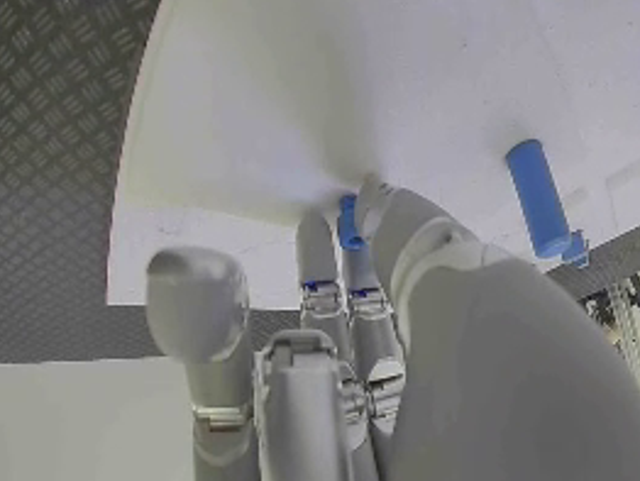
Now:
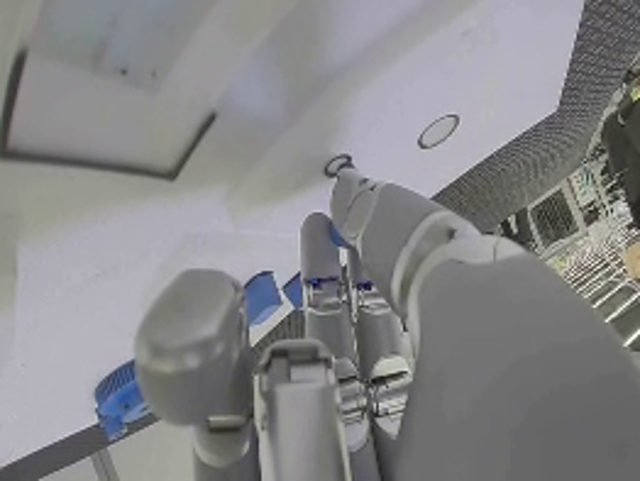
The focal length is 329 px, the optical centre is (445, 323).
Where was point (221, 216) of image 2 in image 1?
[609, 180]
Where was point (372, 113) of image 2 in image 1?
out of view
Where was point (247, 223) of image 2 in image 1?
[609, 191]
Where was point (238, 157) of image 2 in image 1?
out of view
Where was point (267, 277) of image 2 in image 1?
[581, 233]
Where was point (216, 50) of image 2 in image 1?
out of view
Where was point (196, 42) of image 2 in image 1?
out of view
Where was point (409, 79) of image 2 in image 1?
out of view
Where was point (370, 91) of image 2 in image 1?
out of view
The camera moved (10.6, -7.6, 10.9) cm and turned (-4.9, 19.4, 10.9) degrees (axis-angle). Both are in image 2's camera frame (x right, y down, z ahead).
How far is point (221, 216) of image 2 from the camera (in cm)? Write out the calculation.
Match in image 1: (609, 180)
Lens distortion: too large to triangulate
Estimated depth ~ 10.3 cm
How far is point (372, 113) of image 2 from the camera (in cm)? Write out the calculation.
Match in image 1: out of view, so can't triangulate
Estimated depth ~ 10.7 cm
